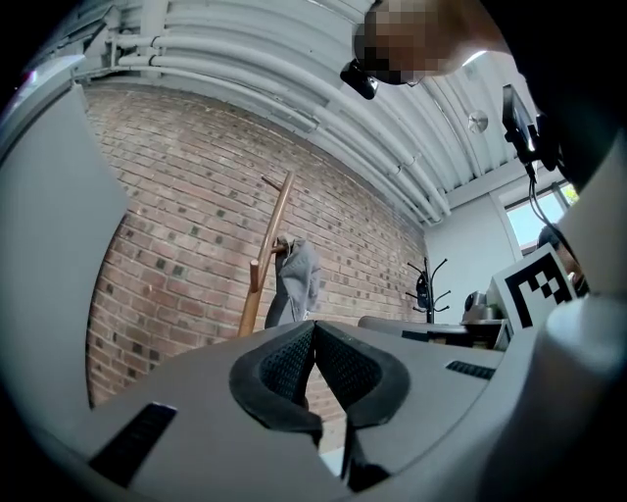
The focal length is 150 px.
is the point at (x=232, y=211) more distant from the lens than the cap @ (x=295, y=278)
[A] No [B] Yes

B

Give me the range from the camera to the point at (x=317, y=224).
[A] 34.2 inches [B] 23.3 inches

A

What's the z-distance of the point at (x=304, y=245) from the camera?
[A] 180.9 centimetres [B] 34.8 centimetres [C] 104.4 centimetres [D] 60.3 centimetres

B

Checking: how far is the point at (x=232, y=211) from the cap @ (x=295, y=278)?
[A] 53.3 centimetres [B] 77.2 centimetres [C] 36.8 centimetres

A

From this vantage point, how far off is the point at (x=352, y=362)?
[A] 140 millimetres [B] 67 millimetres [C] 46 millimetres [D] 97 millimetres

B

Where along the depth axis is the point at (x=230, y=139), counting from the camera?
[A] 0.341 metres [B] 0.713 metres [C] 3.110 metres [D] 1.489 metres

B

